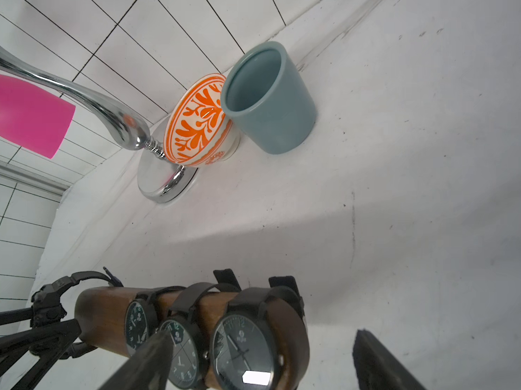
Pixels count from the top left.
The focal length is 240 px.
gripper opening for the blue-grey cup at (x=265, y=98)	0.07 metres.
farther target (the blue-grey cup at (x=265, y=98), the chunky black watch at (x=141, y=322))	The blue-grey cup.
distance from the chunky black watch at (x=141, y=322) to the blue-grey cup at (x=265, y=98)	0.19 metres.
